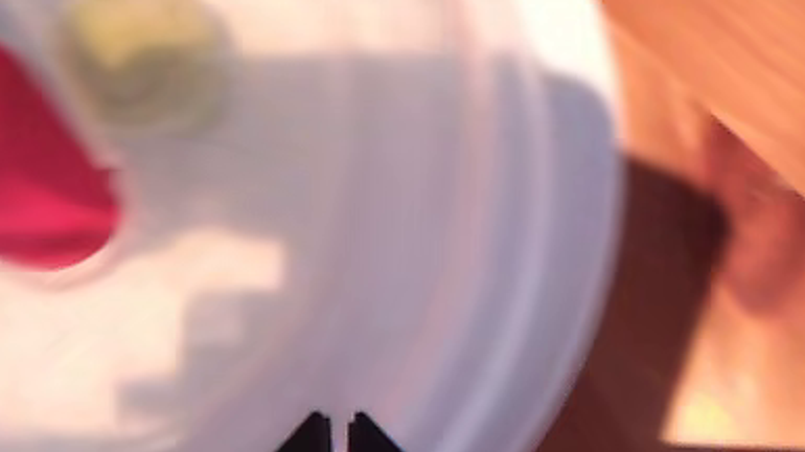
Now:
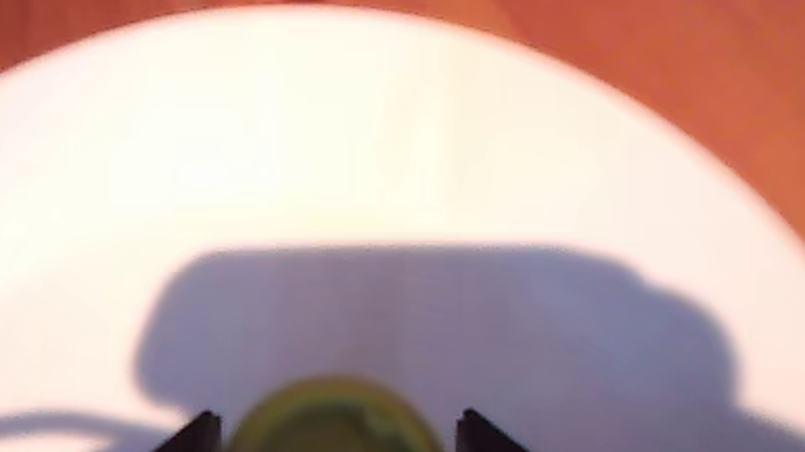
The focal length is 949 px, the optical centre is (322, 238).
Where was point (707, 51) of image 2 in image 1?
out of view
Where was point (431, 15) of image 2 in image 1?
out of view
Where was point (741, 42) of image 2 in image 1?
out of view
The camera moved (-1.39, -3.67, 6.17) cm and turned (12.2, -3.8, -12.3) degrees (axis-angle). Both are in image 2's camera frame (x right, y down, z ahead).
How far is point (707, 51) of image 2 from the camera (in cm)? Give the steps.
Match in image 1: out of view, so can't triangulate
Depth by eye ≈ 17.5 cm
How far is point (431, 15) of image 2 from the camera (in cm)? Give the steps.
Match in image 1: out of view, so can't triangulate
Depth by eye ≈ 18.7 cm
